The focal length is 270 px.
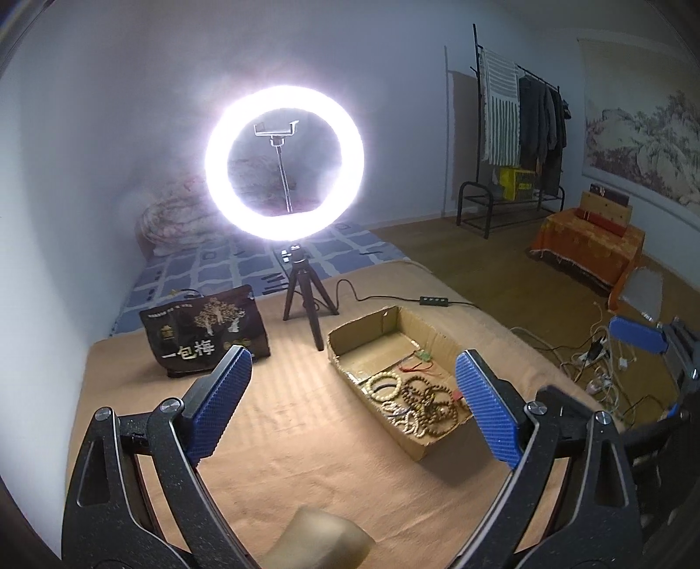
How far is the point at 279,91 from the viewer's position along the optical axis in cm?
32.0

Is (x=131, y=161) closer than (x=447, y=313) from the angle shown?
No

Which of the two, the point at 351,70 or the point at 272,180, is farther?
the point at 351,70

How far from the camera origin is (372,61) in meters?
1.432

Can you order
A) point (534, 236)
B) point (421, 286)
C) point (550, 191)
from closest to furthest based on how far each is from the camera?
point (421, 286) < point (534, 236) < point (550, 191)

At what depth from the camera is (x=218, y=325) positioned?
0.447 metres

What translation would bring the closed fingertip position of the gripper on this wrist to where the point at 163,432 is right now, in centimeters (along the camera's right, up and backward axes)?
(-5.5, -1.2, 7.5)

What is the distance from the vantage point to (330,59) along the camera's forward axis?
4.345 feet

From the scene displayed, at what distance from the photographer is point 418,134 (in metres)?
1.844

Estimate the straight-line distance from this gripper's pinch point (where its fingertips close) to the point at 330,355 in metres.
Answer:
0.333

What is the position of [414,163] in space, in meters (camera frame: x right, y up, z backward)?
(0.500, 0.885, -1.945)

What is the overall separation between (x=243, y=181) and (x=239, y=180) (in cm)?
1.9

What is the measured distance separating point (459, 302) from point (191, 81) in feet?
5.509

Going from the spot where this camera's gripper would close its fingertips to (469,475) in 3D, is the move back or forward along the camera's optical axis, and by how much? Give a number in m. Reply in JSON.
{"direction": "forward", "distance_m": 0.135}

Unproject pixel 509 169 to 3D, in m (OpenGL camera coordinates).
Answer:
(1.320, 0.891, -1.843)

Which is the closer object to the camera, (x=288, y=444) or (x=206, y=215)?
(x=288, y=444)

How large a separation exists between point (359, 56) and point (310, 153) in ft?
2.623

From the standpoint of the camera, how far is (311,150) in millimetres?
1586

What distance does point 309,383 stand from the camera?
43.9 cm

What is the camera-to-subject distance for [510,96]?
1.521 meters

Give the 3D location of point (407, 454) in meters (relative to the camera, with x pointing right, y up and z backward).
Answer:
(0.080, -0.248, -0.310)

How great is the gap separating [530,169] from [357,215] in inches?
66.44

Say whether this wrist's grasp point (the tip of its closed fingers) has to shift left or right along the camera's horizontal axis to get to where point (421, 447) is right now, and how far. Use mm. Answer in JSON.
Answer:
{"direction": "right", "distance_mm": 86}

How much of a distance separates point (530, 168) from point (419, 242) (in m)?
1.427

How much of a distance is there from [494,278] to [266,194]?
49.12 inches

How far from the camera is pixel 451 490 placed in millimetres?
251

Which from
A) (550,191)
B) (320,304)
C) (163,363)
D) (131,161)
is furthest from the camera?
(550,191)
